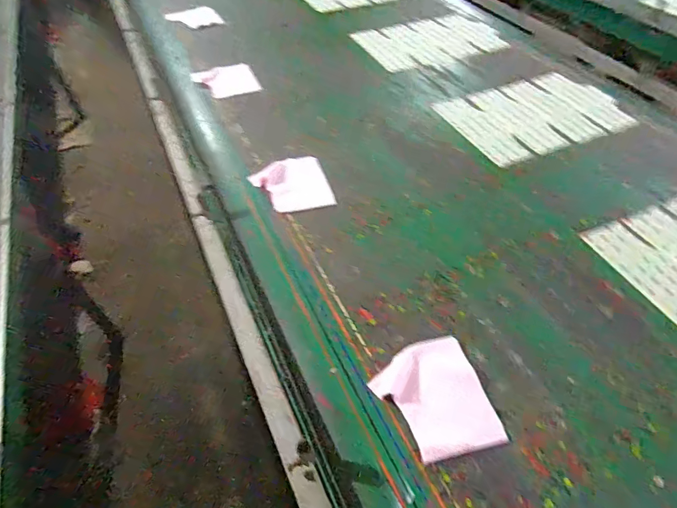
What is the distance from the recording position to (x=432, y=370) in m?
0.62

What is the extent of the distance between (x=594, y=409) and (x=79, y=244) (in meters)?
1.00

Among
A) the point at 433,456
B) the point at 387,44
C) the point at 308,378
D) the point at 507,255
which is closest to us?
the point at 433,456

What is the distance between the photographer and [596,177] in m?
0.97

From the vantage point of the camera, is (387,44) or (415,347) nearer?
(415,347)

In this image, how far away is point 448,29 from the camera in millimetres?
1514

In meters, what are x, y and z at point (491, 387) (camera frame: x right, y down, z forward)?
(0.236, 0.207, 0.615)

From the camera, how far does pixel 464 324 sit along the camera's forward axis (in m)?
0.68

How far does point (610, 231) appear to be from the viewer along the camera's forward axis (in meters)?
0.84

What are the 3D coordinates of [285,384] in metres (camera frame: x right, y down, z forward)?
(-0.082, 0.205, 0.613)

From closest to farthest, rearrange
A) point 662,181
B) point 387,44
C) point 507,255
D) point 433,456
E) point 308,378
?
point 433,456
point 308,378
point 507,255
point 662,181
point 387,44

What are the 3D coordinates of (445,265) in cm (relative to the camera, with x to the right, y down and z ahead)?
(20.1, 2.3, 74.7)

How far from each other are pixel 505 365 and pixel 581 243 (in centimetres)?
36.0

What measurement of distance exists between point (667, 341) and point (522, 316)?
236 mm

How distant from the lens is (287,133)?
1.27 m

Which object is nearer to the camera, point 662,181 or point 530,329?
point 530,329

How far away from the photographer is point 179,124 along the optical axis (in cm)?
115.0

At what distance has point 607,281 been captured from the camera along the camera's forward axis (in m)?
0.76

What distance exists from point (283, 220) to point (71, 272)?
451 mm

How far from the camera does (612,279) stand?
30.11 inches

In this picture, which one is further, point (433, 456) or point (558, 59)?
point (558, 59)

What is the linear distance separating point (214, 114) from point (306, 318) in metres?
0.74

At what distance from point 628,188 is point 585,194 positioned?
0.11 metres
